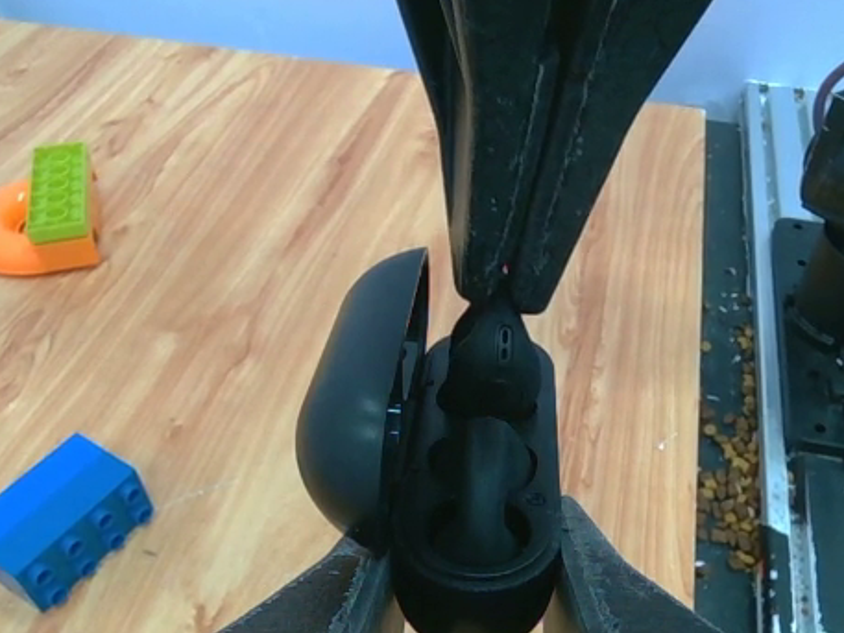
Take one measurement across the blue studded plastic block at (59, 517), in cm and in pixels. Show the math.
Real size ~ 4.9 cm
Opposite edges: (20, 476), (98, 559)
Apparent size = sqrt((98 - 20)**2 + (559 - 476)**2) = 114 px
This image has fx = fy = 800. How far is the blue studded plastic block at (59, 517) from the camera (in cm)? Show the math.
Distance from the camera = focal length * real size / apparent size = 800 * 4.9 / 114 = 34.4 cm
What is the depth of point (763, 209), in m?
0.56
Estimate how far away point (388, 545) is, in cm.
11.0
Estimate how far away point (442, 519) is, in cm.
11.3
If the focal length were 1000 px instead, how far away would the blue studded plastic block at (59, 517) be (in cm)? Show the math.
Distance from the camera = focal length * real size / apparent size = 1000 * 4.9 / 114 = 43.0 cm
